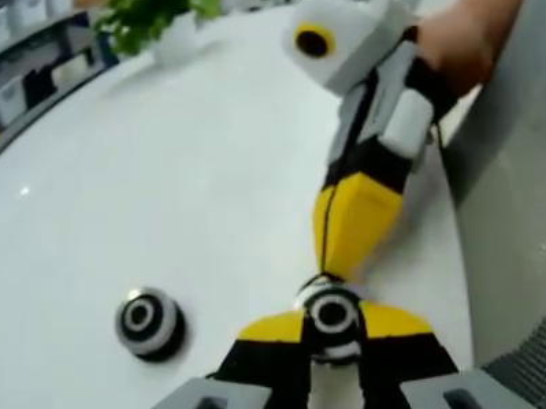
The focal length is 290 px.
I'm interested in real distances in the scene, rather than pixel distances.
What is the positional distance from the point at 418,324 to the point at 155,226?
204mm

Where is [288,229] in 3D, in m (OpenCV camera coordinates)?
(0.010, 0.016, 0.194)

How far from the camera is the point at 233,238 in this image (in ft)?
0.65

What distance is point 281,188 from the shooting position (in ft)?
0.74

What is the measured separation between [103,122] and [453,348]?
597mm

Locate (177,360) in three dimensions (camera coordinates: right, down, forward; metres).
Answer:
(-0.057, 0.087, 0.141)

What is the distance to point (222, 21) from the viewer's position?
133.0cm

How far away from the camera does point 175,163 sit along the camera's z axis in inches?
11.44

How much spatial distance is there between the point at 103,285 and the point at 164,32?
0.66 m

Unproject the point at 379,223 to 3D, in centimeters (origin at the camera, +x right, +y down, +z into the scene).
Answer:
(4.9, 0.9, 12.7)

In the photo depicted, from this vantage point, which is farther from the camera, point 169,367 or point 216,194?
point 216,194

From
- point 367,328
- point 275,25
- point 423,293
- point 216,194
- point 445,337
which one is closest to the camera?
point 367,328

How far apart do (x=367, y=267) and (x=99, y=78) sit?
4.076ft

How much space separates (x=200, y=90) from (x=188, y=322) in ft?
1.29

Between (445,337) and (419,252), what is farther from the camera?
(419,252)

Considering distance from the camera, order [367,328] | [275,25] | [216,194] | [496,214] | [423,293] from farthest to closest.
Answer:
1. [275,25]
2. [216,194]
3. [496,214]
4. [423,293]
5. [367,328]

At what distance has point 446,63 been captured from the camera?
5.97 inches

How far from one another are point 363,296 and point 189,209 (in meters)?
0.15

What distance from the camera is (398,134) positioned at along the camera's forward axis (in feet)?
0.40

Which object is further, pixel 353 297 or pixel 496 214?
pixel 496 214

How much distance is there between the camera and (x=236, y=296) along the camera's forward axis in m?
0.17

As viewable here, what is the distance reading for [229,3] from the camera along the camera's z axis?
332.7 centimetres

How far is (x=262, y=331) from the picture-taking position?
93mm
